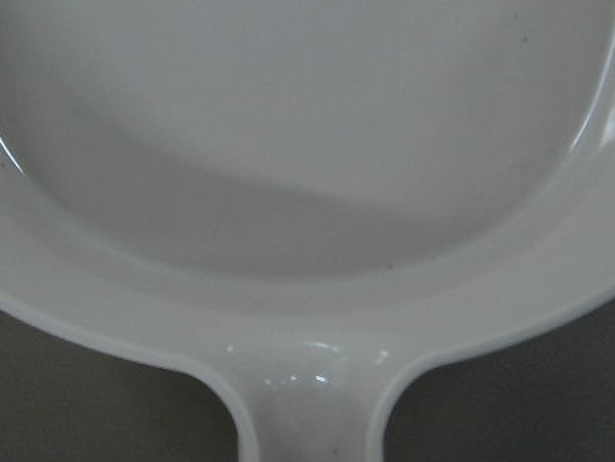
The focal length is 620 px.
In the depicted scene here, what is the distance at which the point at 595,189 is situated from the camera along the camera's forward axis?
0.583 feet

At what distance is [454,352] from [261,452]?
50 mm

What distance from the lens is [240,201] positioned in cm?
18.5

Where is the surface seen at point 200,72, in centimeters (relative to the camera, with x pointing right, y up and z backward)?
(-3.3, 4.8, -18.8)

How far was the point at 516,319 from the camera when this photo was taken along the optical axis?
0.150 m

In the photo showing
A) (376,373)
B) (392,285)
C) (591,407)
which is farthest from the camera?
(591,407)

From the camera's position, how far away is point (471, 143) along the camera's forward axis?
0.191 m

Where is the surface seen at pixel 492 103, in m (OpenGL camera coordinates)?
(0.056, 0.038, -0.193)

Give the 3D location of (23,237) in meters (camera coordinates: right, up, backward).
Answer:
(-0.076, -0.002, -0.160)

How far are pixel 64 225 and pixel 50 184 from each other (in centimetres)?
1.4

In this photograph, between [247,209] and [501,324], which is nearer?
[501,324]

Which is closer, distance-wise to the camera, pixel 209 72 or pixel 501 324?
pixel 501 324

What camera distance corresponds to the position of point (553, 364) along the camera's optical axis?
226mm

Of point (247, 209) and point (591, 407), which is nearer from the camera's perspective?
point (247, 209)

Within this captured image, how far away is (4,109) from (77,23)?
34 millimetres

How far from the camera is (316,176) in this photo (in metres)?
0.187

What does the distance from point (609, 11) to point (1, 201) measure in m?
0.185

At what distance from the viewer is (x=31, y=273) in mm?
149

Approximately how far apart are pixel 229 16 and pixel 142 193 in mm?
60

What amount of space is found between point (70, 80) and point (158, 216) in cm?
5.0

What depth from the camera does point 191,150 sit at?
0.186m

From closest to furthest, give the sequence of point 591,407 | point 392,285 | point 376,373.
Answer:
point 376,373
point 392,285
point 591,407

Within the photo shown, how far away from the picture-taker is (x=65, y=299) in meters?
0.147
